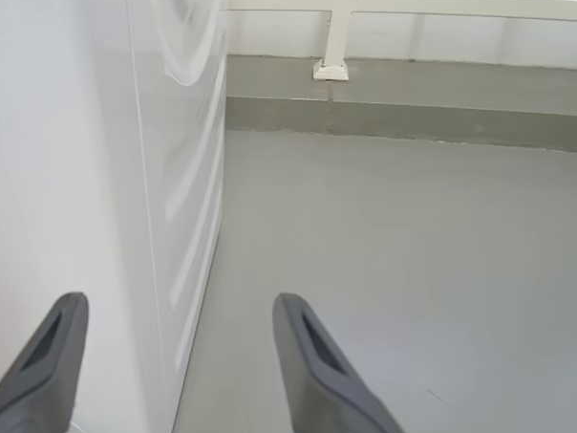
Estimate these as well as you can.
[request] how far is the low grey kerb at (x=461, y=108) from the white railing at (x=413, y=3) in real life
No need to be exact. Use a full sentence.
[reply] The white railing at (x=413, y=3) and the low grey kerb at (x=461, y=108) are 0.20m apart.
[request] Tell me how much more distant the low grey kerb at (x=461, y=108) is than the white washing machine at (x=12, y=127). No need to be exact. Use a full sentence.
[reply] How much farther the low grey kerb at (x=461, y=108) is than the white washing machine at (x=12, y=127) from the camera: 0.75m.
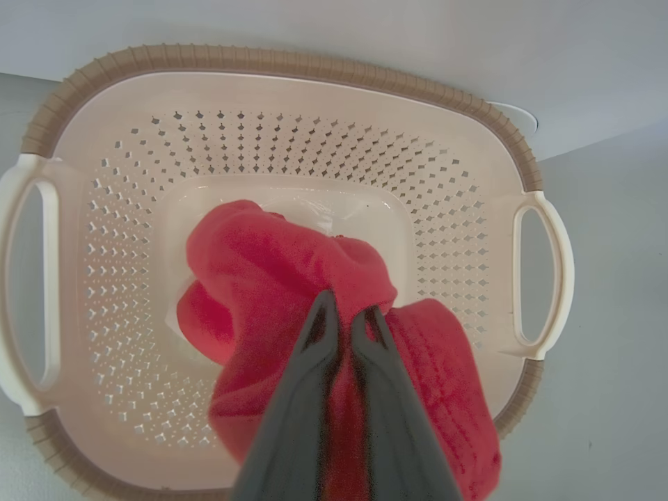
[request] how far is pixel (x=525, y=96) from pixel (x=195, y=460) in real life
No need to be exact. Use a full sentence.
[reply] Pixel (x=195, y=460) and pixel (x=525, y=96) are 0.29m apart.
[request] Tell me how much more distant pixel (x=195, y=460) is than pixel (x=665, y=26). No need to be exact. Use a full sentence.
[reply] How much farther pixel (x=195, y=460) is than pixel (x=665, y=26) from the camera: 0.06m.
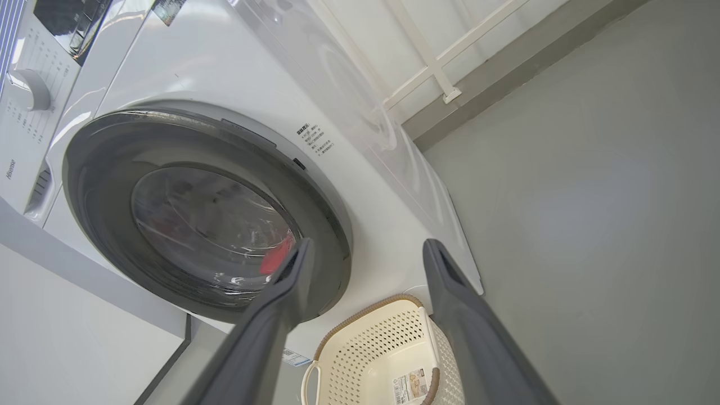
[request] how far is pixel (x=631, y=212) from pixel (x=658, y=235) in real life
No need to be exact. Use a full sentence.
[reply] Pixel (x=658, y=235) and pixel (x=631, y=212) are 0.06m apart.
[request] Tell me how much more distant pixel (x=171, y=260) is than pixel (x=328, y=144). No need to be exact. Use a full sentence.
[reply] How much farther pixel (x=171, y=260) is than pixel (x=328, y=144) from the camera: 0.17m.
